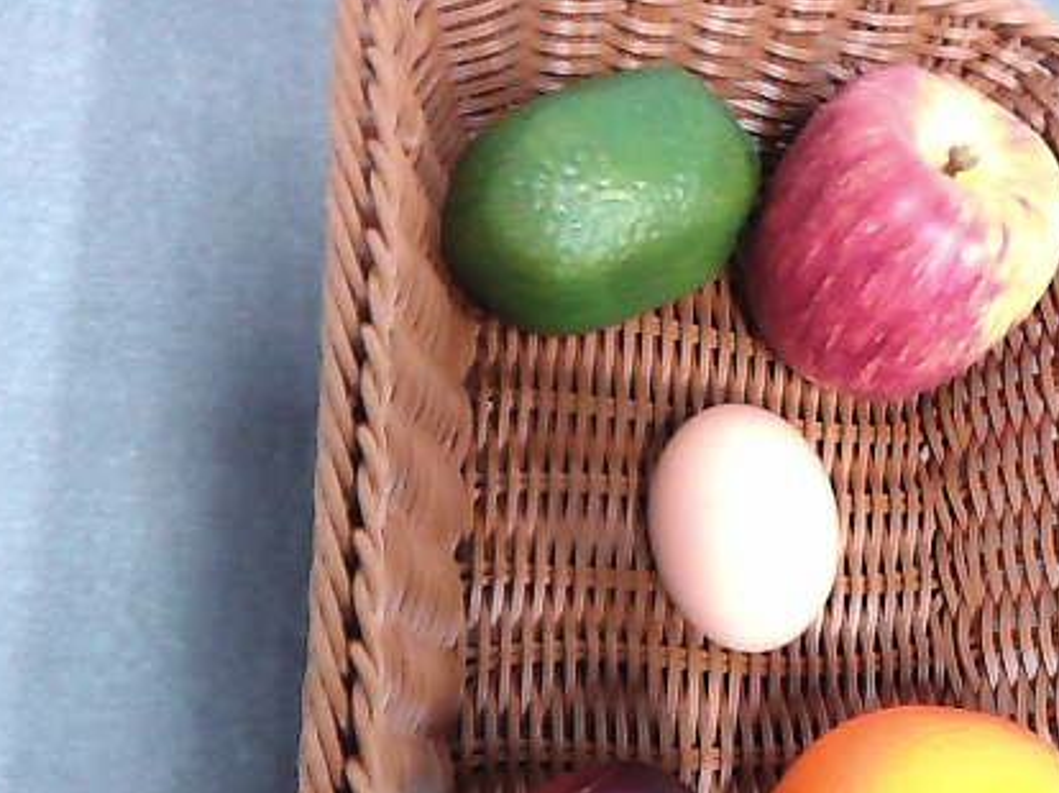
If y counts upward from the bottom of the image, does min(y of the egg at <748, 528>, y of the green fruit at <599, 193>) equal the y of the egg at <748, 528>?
Yes
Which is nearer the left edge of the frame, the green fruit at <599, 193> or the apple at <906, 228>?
The green fruit
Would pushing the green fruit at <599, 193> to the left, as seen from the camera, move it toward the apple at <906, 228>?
No
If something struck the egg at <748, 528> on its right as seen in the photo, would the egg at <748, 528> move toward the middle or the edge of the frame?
The middle
